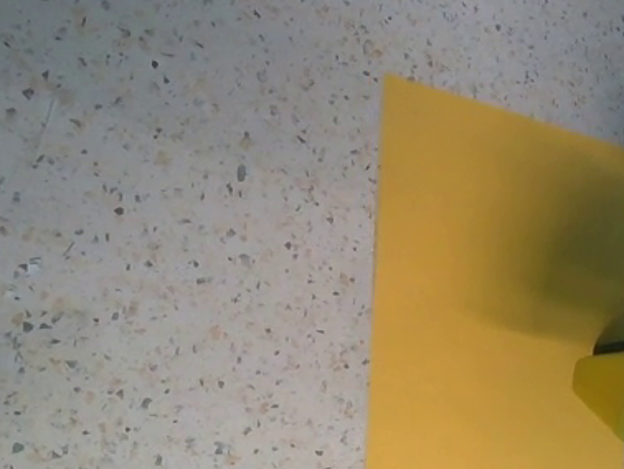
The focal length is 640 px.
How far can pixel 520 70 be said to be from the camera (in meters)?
0.297

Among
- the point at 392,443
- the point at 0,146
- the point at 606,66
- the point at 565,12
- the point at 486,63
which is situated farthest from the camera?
the point at 606,66

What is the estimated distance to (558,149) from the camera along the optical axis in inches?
12.28

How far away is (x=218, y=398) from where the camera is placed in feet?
0.691

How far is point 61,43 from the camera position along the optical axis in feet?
0.623

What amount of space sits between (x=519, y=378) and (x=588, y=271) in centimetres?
7.7

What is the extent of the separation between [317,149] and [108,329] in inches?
3.68

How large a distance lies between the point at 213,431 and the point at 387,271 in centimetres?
8.8

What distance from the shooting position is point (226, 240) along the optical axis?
214 millimetres

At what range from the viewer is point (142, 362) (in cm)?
19.8

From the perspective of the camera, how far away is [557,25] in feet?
1.025

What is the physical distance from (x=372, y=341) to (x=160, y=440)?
0.280 ft

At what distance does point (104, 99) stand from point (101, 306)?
59 mm

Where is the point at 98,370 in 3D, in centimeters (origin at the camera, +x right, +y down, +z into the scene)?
(-6.1, 3.9, 19.2)

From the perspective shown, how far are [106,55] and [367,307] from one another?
122 mm

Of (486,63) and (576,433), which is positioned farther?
(576,433)

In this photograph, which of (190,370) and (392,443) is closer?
(190,370)

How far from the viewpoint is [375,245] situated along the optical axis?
247 millimetres

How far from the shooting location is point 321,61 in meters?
0.236

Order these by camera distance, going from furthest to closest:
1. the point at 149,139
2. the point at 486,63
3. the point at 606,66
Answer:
the point at 606,66
the point at 486,63
the point at 149,139

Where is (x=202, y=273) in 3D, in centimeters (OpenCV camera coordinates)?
(-3.4, 1.3, 20.9)

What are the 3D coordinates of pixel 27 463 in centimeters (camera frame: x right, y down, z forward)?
(-7.6, 6.2, 18.0)

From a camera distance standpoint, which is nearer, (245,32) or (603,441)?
(245,32)
